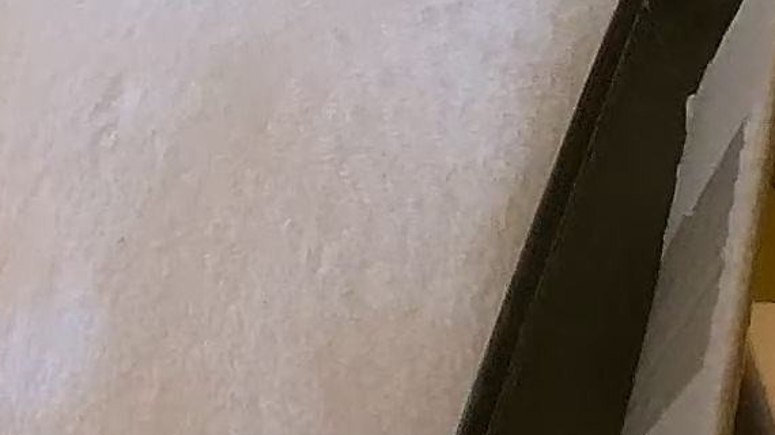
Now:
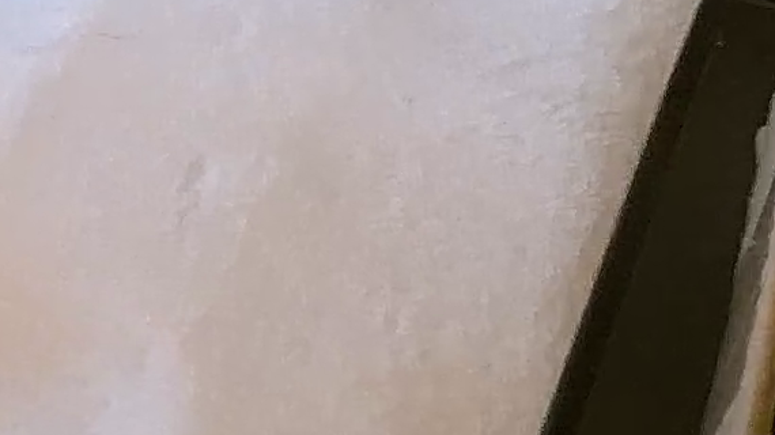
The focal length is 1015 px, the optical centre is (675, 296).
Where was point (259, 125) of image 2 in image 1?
[184, 48]
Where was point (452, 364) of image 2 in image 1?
[378, 308]
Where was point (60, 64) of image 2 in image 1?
out of view
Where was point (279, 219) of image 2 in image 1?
[203, 146]
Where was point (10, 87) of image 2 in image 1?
out of view
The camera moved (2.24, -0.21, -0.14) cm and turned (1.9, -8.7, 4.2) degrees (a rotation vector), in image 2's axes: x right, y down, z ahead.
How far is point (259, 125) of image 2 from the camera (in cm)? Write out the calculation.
Match in image 1: (184, 48)
Lens distortion: too large to triangulate
Estimated depth ≈ 31.0 cm
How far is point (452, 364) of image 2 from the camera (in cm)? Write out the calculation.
Match in image 1: (378, 308)
Lens distortion: too large to triangulate
Estimated depth ≈ 26.2 cm
